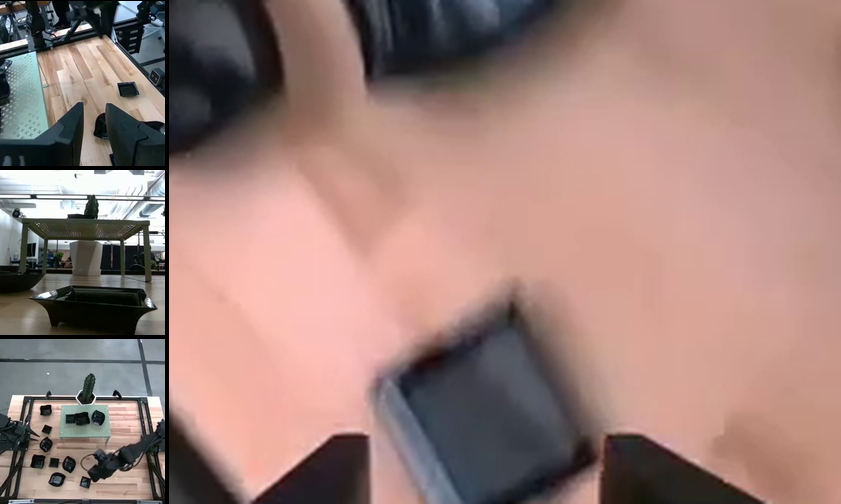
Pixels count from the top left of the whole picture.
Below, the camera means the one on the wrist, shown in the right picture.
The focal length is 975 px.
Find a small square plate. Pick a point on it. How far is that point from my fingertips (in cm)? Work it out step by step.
Where the fingertips would meet: at (500, 469), depth ≈ 10.9 cm
Small square plate: at (482, 424), depth ≈ 32.2 cm
Ahead = object depth - fingertip depth = 32.2 - 10.9 = 21.3 cm
Right of the fingertips ≈ 1.5 cm
Down from the fingertips ≈ 2.1 cm
Total distance = √(ahead² + right² + down²) = √(21.3² + 1.5² + 2.1²) = 21.5 cm
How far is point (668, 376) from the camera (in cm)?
30.2
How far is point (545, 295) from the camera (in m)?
0.320
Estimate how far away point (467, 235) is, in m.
0.332
